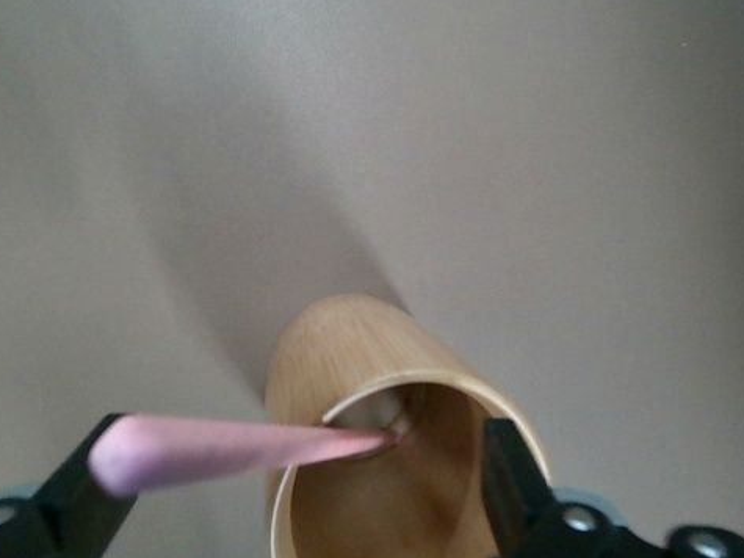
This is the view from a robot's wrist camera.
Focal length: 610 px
The pale-pink chopstick at pixel (149, 452) sits on which side of the fingers, left or right? Use a full sentence.
Answer: From the hand's current position, the pale-pink chopstick at pixel (149, 452) is to the left.
How far apart are the jaw tips and the tan cup at pixel (392, 516) (inches)? Use a full sentence.
Answer: From the end effector fingertips to the tan cup at pixel (392, 516) it is 3.5 inches.
